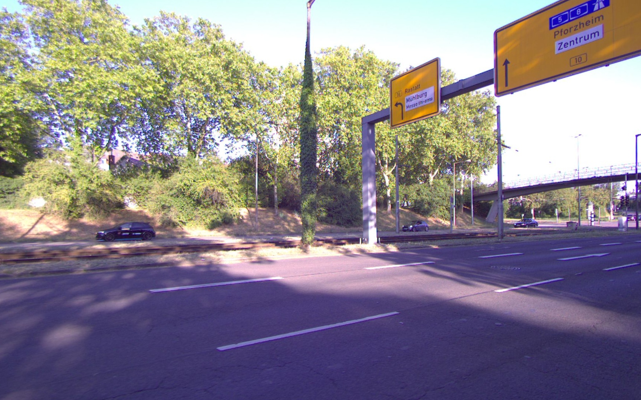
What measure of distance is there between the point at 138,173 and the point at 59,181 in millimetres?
8373

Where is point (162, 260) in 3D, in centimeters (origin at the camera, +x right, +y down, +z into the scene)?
(-475, 175, 1081)

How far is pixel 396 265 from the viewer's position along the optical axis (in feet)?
35.9

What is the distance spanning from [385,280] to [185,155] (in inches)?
1230

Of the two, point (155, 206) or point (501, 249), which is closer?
point (501, 249)

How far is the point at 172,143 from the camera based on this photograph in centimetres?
3487

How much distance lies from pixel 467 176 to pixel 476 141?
14049 millimetres

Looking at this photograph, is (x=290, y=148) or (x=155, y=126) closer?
(x=155, y=126)

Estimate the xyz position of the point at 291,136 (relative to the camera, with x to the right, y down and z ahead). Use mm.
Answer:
(-4256, -8742, 52831)

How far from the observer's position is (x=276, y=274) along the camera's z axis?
358 inches

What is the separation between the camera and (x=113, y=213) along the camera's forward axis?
3436 centimetres

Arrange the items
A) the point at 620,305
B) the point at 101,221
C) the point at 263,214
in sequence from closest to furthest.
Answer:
the point at 620,305, the point at 101,221, the point at 263,214

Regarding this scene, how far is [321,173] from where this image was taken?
55.2 metres

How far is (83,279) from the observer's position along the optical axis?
8.36 meters

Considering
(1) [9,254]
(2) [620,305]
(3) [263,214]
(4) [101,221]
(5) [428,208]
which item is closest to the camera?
(2) [620,305]

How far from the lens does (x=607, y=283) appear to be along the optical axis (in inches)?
330

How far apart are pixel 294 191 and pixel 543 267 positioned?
36.9 metres

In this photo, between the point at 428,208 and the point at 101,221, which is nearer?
the point at 101,221

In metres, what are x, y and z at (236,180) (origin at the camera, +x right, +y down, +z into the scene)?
(-9.54, -2.08, 41.27)

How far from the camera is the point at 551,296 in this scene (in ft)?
22.7

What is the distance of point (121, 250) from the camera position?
15469 mm

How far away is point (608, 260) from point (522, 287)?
735 centimetres

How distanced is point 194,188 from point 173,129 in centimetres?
736
